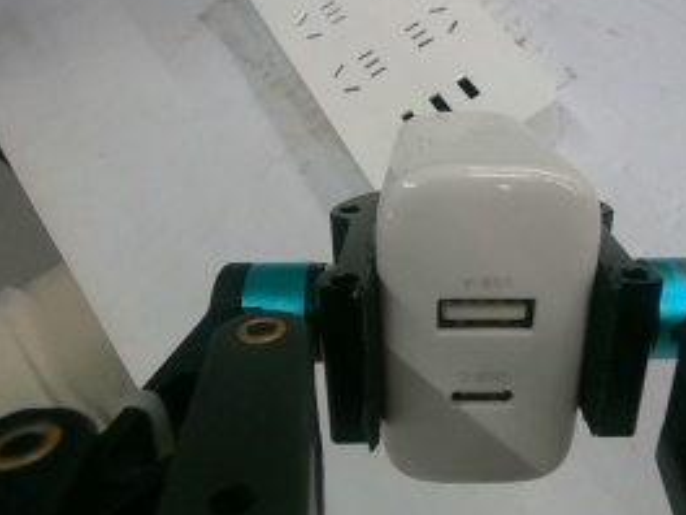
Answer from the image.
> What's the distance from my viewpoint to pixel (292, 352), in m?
0.073
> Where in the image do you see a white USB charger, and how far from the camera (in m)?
(482, 310), 0.089 m
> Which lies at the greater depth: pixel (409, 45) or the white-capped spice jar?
no white-capped spice jar in this image
